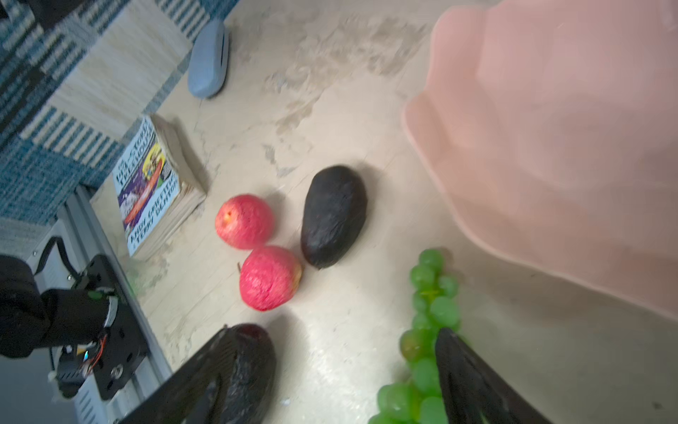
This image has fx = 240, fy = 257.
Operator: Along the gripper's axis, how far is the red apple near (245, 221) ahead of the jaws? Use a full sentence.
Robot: The along-axis distance from the fingertips to the red apple near (245, 221) works out to 0.146 m.
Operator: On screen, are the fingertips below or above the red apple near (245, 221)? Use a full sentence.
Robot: The fingertips appear below the red apple near (245, 221) in the image.
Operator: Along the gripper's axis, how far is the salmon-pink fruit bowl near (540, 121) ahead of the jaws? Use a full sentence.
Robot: The along-axis distance from the fingertips to the salmon-pink fruit bowl near (540, 121) works out to 0.150 m.
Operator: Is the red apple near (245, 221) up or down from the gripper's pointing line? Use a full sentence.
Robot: In the gripper's own frame, the vertical direction toward the red apple near (245, 221) is down.
